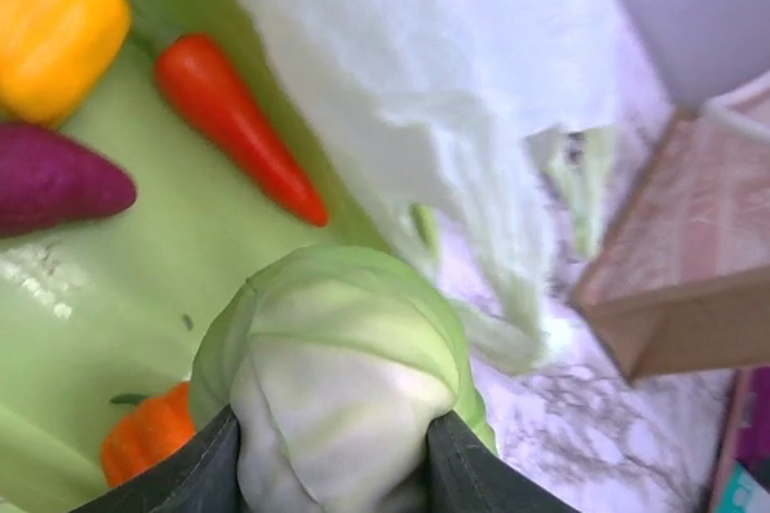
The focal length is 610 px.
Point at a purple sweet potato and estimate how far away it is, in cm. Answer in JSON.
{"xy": [5, 184], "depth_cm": 27.2}
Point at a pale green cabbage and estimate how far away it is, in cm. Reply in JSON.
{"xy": [338, 385], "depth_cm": 12.1}
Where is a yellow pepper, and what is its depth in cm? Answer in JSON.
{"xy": [30, 31], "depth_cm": 26.5}
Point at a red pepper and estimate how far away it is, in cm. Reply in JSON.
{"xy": [236, 114], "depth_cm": 35.8}
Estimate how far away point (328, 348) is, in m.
0.124
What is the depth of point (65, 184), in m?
0.291
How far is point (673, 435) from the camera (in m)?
0.710
